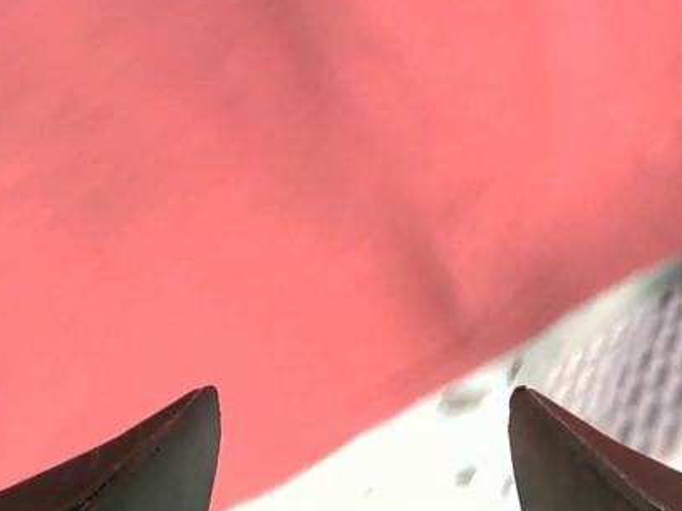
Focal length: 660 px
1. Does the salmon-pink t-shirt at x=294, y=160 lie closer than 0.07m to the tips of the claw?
No.
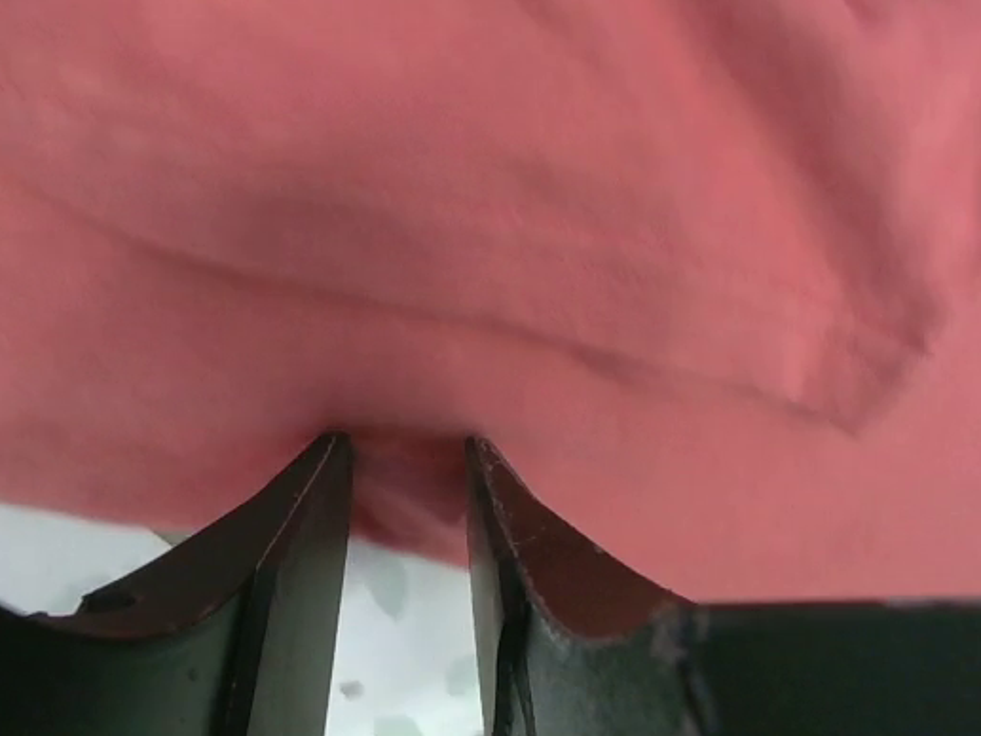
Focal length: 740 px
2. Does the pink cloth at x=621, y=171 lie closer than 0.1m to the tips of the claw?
Yes.
